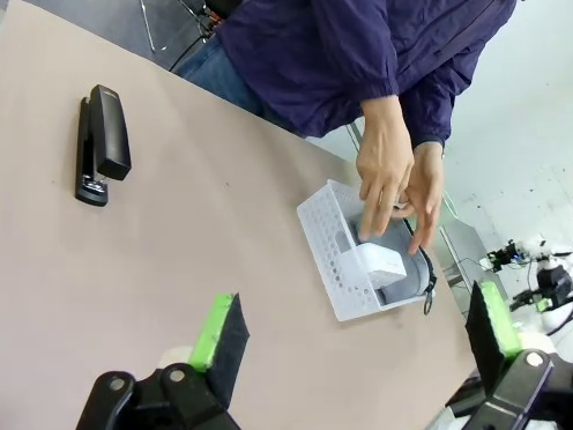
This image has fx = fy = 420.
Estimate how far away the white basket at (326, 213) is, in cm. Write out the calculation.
True size ≈ 20.5 cm
Opposite edges: (310, 198), (382, 310)
Size in the image = √((382 − 310)² + (310 − 198)²) = 133 px
Depth = focal length × true size / size in the image = 420 × 20.5 / 133 = 64.7 cm
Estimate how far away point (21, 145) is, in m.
0.294
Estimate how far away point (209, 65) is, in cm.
72.2
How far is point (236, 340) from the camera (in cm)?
12.4
